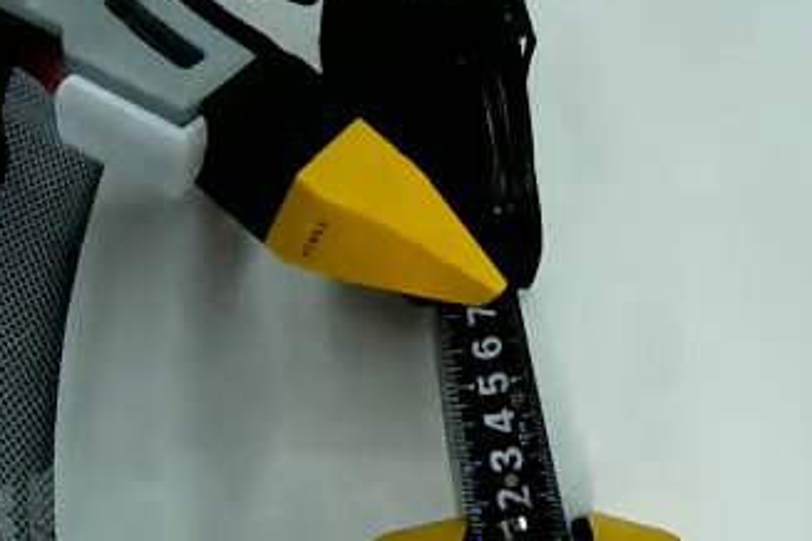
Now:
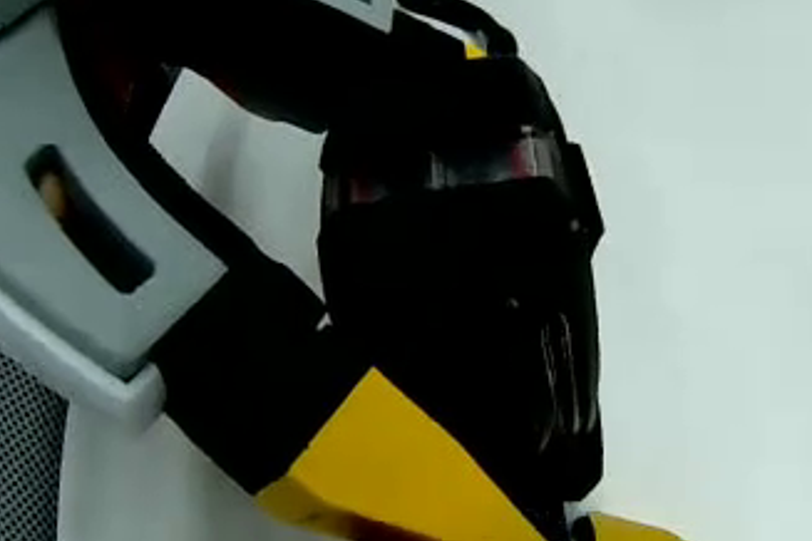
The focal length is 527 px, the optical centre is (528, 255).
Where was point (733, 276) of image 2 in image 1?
[679, 126]
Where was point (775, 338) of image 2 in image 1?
[720, 176]
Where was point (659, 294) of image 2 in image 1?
[611, 140]
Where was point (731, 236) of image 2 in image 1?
[676, 95]
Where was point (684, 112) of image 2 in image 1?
[634, 3]
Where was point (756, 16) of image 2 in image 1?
out of view
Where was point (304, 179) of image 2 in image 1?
hidden
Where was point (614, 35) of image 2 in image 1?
out of view
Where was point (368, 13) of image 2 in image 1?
out of view
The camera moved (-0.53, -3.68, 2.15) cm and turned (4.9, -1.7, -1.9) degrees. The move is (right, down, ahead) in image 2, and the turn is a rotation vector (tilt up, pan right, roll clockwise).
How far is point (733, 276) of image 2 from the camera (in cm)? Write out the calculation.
Same point in image 1: (679, 126)
Lens distortion: too large to triangulate
Estimated depth ≈ 16.5 cm
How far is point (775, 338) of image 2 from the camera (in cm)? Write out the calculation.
Same point in image 1: (720, 176)
Lens distortion: too large to triangulate
Estimated depth ≈ 15.3 cm
